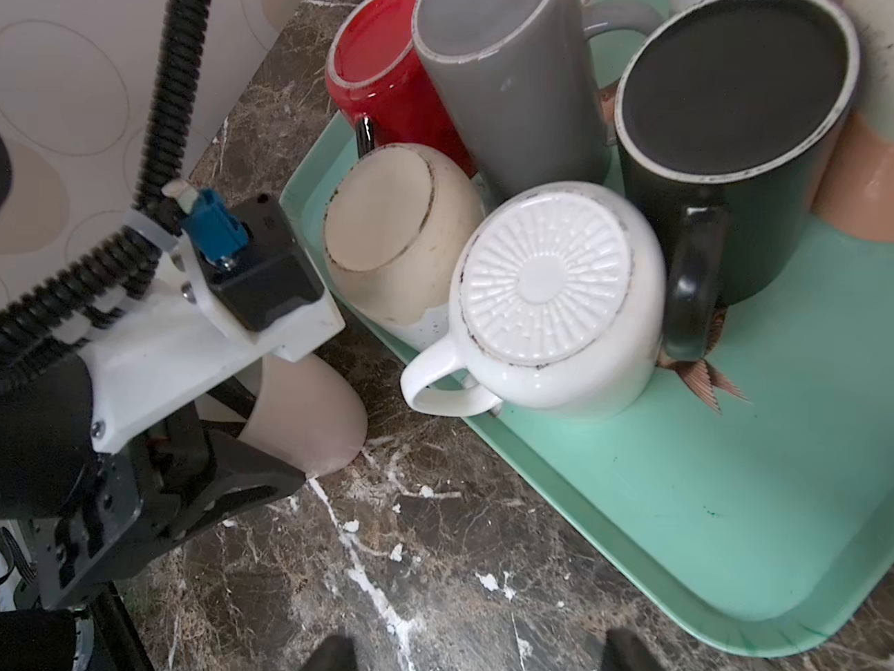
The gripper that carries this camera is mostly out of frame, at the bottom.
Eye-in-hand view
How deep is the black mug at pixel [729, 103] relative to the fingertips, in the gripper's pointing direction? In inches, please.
5.2
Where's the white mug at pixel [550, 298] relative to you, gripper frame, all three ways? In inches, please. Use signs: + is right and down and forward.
1.2, -1.4, 4.7
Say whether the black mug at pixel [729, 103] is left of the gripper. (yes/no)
No
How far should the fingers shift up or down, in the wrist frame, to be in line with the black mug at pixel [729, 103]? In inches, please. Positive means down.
-3.9
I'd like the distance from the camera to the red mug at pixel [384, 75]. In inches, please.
10.3
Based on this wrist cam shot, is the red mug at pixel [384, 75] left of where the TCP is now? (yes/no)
Yes
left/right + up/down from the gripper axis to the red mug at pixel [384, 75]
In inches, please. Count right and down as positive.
-2.0, -4.7
